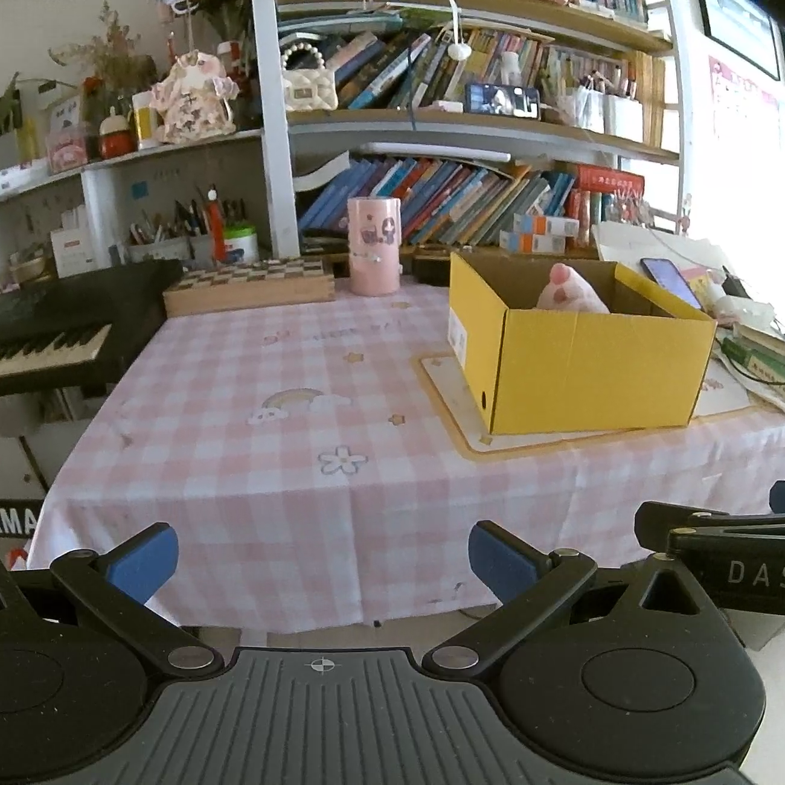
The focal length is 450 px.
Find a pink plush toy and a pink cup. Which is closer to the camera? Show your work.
Pink plush toy: pixel (571, 293), depth ≈ 39.1 cm
Pink cup: pixel (373, 246), depth ≈ 69.1 cm
Depths: 39.1 < 69.1
Answer: pink plush toy
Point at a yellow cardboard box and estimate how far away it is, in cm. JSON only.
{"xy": [589, 369], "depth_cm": 34.1}
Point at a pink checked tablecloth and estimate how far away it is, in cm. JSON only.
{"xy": [263, 423], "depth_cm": 43.0}
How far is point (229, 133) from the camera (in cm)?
72.0
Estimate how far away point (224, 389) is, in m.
0.494
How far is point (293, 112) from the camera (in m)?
0.693
